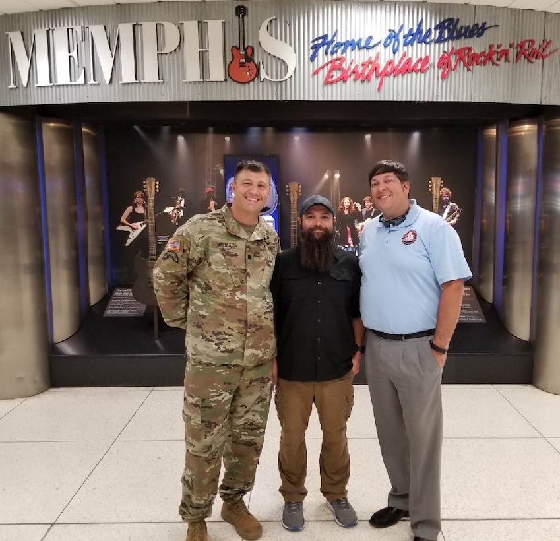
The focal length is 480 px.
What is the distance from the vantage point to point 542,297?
13.3ft

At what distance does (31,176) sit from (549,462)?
4235 mm

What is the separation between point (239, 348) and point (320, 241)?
597 mm

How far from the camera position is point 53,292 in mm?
4289

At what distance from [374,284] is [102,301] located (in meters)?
3.41

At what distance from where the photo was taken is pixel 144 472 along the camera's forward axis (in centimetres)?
280

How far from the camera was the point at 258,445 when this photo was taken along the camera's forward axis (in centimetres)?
229

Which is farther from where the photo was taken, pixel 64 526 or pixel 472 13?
pixel 472 13

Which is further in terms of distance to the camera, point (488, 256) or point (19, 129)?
point (488, 256)

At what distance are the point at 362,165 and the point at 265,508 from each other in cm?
330

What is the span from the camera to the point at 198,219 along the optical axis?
2.15 metres

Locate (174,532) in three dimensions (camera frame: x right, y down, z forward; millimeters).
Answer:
(-506, 1257, 2285)

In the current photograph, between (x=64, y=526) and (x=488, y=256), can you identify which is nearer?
(x=64, y=526)

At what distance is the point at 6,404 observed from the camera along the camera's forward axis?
3836 mm

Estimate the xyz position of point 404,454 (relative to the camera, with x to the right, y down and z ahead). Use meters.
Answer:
(0.60, 0.89, 2.30)

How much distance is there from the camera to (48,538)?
2.25 meters

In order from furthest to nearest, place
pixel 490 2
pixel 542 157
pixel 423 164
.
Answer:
pixel 423 164 > pixel 542 157 > pixel 490 2

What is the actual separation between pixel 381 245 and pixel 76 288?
3.42m

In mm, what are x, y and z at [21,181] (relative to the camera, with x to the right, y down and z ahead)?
(-2066, -714, 3807)

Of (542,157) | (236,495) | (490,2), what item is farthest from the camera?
(542,157)

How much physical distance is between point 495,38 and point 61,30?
316cm

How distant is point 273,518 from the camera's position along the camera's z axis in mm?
2391

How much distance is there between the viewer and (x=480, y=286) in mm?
4863
